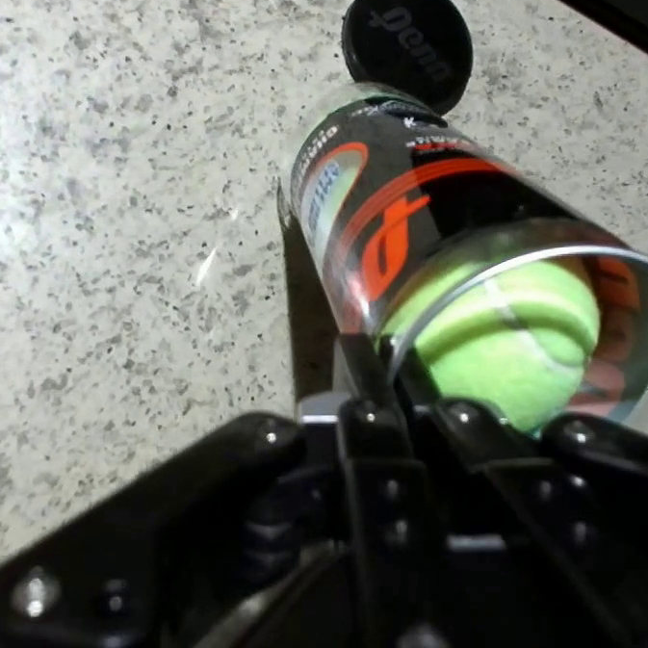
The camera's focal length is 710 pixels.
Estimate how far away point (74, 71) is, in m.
0.33
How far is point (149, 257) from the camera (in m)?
0.33
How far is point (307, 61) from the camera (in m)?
0.37
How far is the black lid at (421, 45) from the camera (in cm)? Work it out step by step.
Actual size: about 7.7 cm
Endpoints: (347, 12), (471, 68)
Apparent size = sqrt((471 - 347)^2 + (68 - 12)^2) = 136 px
Distance = focal length * actual size / apparent size = 710 * 7.7 / 136 = 40.2 cm
